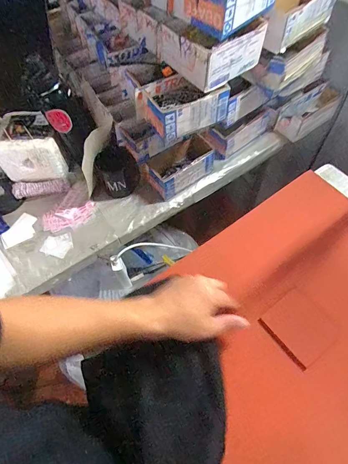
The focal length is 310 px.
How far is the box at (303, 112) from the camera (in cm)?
81.5
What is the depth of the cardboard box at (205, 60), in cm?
59.3
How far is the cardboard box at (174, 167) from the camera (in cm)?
76.1
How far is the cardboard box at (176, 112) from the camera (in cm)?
62.2
